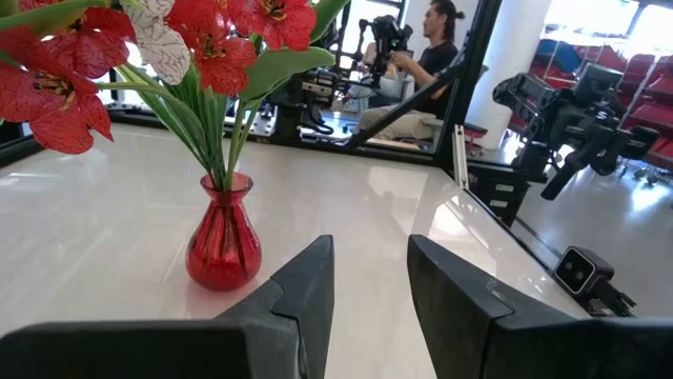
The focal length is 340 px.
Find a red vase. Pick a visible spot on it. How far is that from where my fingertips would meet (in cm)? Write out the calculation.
Where the fingertips would meet: pixel (371, 252), depth ≈ 11.0 cm
Red vase: pixel (223, 248), depth ≈ 30.4 cm
Ahead = object depth - fingertip depth = 30.4 - 11.0 = 19.4 cm
Right of the fingertips ≈ -11.4 cm
Down from the fingertips ≈ 3.1 cm
Distance = √(ahead² + right² + down²) = √(19.4² + (-11.4)² + 3.1²) = 22.7 cm
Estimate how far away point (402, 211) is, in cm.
54.8
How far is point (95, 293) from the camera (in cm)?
28.5
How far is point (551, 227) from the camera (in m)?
2.82
